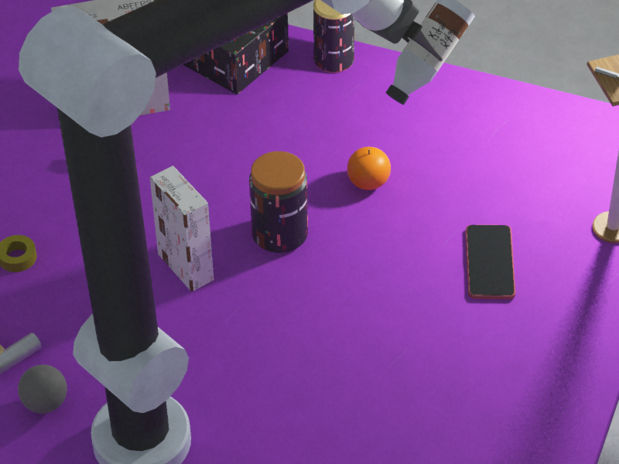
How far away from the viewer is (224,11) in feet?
6.906

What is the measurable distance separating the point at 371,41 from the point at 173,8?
233.9 cm

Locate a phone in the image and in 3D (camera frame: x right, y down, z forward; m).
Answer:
[490,262], at (0.265, 0.045, 2.729)

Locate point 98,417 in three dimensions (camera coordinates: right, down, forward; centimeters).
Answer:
(-28.5, 25.2, 251.4)

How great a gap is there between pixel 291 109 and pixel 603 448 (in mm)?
1059

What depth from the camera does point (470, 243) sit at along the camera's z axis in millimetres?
2754

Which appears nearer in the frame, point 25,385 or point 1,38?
point 25,385

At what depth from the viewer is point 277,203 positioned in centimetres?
267.0

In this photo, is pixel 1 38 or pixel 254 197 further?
pixel 1 38

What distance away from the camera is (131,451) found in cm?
247.6

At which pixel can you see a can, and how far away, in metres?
(333,39), 2.959 metres

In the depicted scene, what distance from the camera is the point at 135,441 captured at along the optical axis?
2.462m

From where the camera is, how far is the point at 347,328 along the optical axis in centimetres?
265.9

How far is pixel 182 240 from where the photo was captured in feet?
8.652

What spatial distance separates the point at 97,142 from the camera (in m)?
2.041

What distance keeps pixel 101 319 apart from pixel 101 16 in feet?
2.253

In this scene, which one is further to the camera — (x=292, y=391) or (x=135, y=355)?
(x=292, y=391)

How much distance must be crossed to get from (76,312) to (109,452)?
0.283 metres

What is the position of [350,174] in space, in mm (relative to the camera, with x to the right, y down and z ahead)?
(62, -87, 2816)
